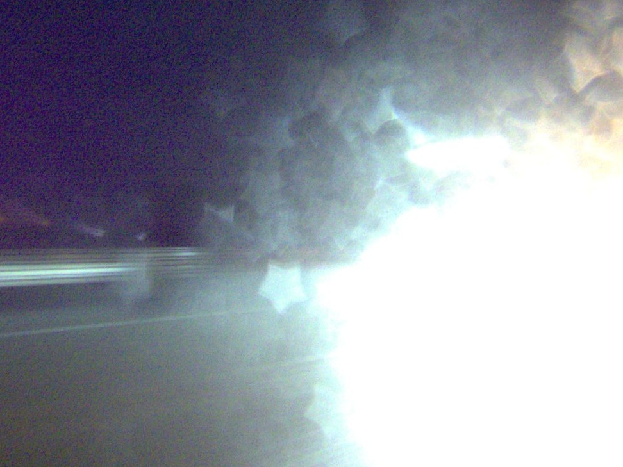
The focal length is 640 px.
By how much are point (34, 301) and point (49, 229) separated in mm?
26813

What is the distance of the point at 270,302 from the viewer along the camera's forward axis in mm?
13161

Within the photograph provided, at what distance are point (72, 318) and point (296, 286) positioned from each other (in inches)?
346

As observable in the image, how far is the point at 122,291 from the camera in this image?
49.9ft

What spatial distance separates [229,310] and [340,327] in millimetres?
2645

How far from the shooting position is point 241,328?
985 centimetres

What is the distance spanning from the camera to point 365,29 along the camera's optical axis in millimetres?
1293

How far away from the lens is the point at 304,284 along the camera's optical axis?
1851cm

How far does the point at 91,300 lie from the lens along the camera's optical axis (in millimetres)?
13346

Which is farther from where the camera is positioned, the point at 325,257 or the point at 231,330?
the point at 325,257

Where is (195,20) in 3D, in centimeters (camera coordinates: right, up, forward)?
(-28, 49, 149)

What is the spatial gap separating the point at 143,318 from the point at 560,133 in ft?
35.9

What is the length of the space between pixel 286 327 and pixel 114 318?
113 inches

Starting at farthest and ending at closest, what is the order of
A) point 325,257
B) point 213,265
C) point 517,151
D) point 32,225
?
point 32,225
point 325,257
point 213,265
point 517,151

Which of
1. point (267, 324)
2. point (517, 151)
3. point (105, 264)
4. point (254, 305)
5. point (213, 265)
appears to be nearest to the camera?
point (267, 324)

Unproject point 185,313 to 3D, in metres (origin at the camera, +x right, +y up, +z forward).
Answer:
(-2.30, -1.40, 11.38)

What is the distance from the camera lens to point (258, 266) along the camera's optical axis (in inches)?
682

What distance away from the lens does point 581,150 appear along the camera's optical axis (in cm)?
1676

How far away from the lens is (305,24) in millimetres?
1343

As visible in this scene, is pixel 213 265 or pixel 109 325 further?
pixel 213 265

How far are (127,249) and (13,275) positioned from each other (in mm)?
2726

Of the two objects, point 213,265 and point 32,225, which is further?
point 32,225

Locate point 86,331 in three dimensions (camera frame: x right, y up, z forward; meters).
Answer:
(-3.28, -1.38, 8.91)
